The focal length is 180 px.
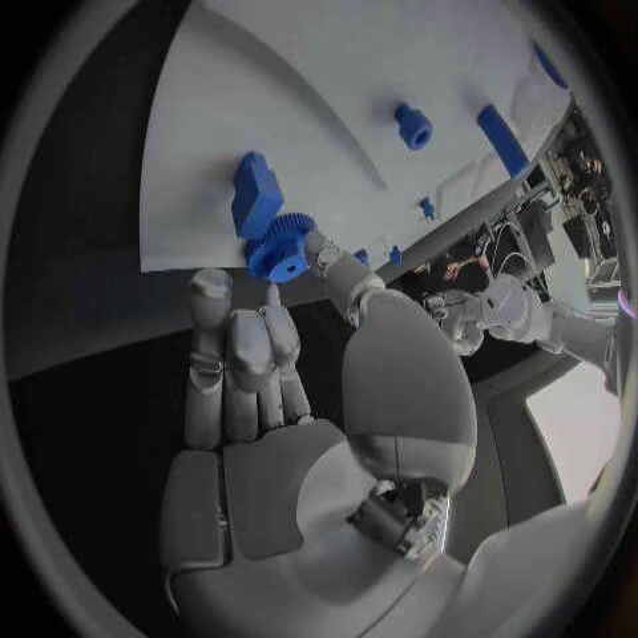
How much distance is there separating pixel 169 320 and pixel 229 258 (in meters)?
0.11

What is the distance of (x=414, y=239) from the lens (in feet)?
0.96

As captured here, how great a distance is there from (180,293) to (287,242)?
0.11 m

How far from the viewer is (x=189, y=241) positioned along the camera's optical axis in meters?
0.09

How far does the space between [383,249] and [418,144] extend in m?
0.23

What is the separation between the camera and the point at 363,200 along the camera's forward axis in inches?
5.18

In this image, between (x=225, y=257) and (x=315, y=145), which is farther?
(x=225, y=257)

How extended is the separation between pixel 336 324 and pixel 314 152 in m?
0.94

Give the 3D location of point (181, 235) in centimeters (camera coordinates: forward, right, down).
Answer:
(8.3, -7.7, -3.8)

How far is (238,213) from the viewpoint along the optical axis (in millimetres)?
68

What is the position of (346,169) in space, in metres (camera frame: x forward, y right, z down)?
(0.095, 0.020, -0.074)

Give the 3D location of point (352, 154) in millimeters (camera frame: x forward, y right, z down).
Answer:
(87, 22, -76)

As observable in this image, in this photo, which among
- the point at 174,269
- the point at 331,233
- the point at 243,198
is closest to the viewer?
the point at 243,198

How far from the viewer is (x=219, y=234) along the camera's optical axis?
0.10 m

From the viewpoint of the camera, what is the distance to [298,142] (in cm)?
6.9

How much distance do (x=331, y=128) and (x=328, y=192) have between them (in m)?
0.04

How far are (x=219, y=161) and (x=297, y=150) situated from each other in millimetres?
37

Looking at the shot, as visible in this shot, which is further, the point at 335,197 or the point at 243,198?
the point at 335,197

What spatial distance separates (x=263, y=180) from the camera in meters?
0.06

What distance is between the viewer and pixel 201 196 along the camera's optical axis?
0.07 metres

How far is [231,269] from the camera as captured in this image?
0.14m

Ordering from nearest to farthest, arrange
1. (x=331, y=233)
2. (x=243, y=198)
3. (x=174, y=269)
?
(x=243, y=198) → (x=174, y=269) → (x=331, y=233)
